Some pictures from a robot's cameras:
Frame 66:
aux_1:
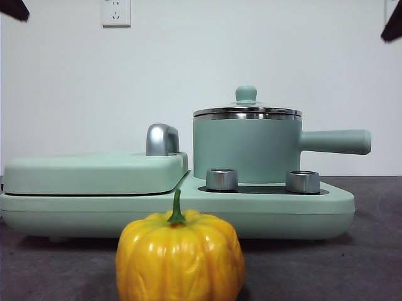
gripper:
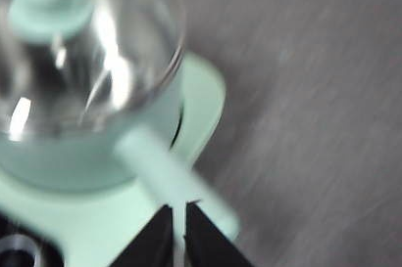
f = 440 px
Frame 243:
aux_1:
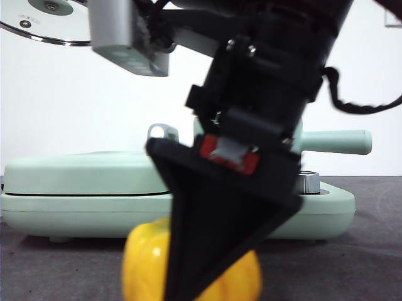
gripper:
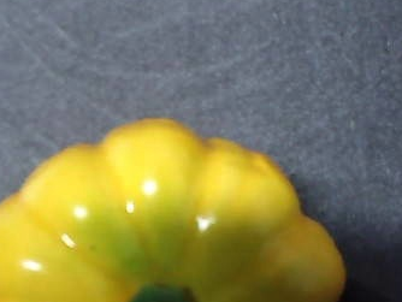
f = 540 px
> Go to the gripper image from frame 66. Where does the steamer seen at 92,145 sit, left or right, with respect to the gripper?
Easy: left.
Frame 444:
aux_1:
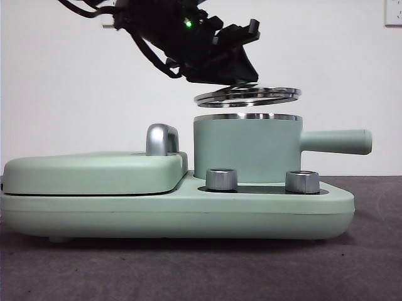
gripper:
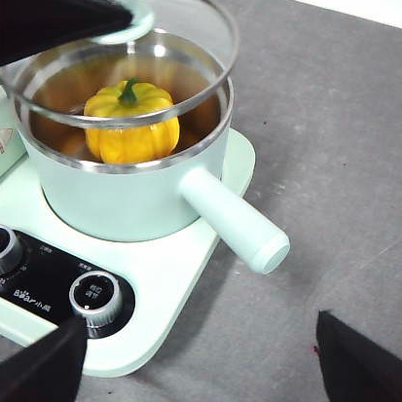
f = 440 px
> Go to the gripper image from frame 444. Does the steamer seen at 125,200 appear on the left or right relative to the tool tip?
Left, that's it.
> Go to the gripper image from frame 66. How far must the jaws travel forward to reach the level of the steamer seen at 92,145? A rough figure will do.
Around 12 centimetres to go.
